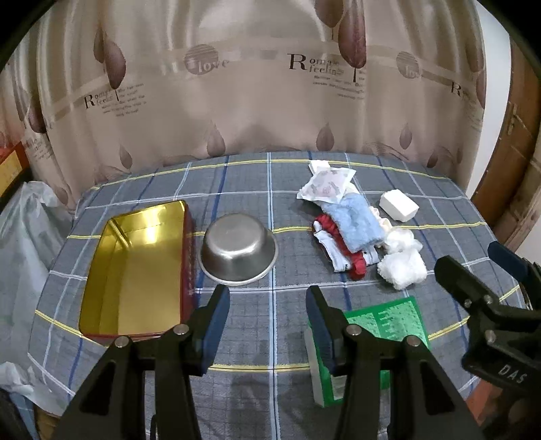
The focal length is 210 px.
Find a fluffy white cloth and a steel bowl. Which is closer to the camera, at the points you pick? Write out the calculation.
Fluffy white cloth: at (404, 268), depth ≈ 24.6 cm
Steel bowl: at (239, 249), depth ≈ 28.0 cm
Compare the depths: 24.6 < 28.0
Answer: fluffy white cloth
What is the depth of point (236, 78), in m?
0.365
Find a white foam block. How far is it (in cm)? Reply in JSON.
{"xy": [395, 202], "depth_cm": 36.1}
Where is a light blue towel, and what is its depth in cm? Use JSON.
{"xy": [359, 228], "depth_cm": 28.0}
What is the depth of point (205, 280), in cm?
29.2
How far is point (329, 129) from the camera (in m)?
0.469
